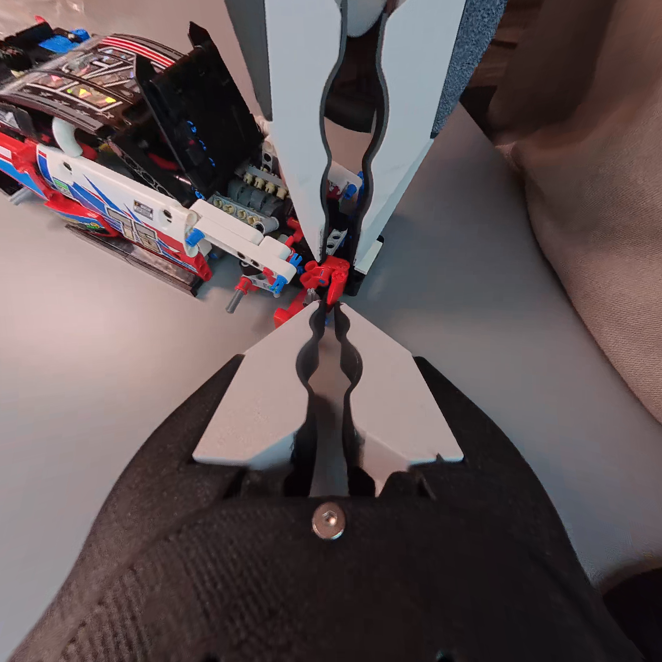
How far does the camera sit from the spot at pixel x=284, y=599? Use m.
Answer:
about 0.041 metres
What's the spatial distance between the spot at pixel x=450, y=124 and the spot at pixel x=284, y=599? Use m.
Answer:
about 0.342 metres
In terms of distance to the camera, which is greater: the spot at pixel x=370, y=228 or the spot at pixel x=596, y=427?
Answer:
the spot at pixel x=596, y=427
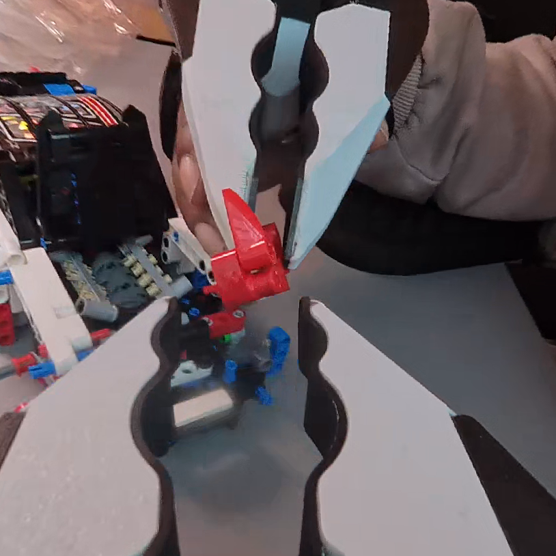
How far does the camera sit from the spot at pixel x=529, y=356? Use m.
Answer:
about 0.314 metres
What's the spatial distance between the spot at pixel x=529, y=356 and the spot at pixel x=485, y=465? Use m.
Answer:
about 0.255 metres
In terms of distance to the camera, which is greater: the spot at pixel x=359, y=452 or the spot at pixel x=9, y=199?
Answer:
the spot at pixel x=9, y=199
